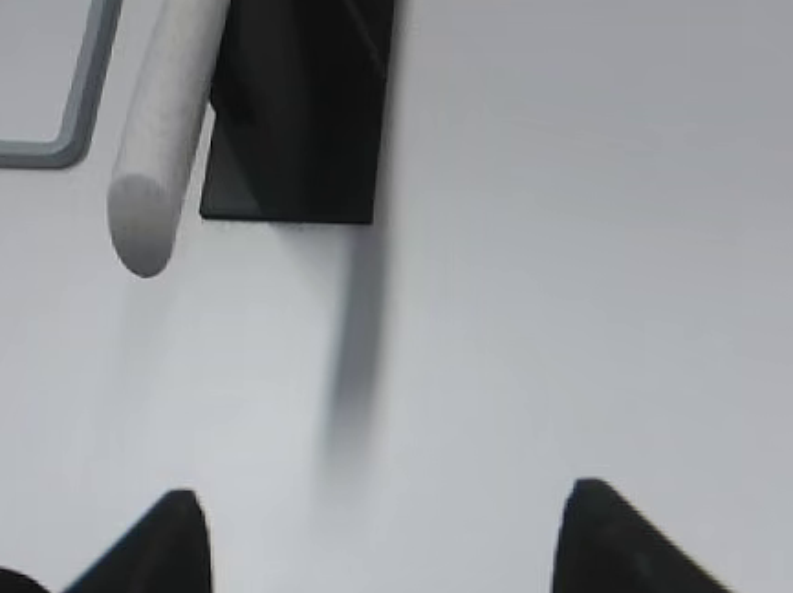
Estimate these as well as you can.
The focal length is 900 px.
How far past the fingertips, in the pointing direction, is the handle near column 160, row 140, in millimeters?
approx. 151 millimeters
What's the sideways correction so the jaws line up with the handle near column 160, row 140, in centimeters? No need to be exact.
left: 6 centimeters
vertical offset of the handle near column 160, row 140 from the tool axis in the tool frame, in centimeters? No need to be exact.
up: 3 centimeters
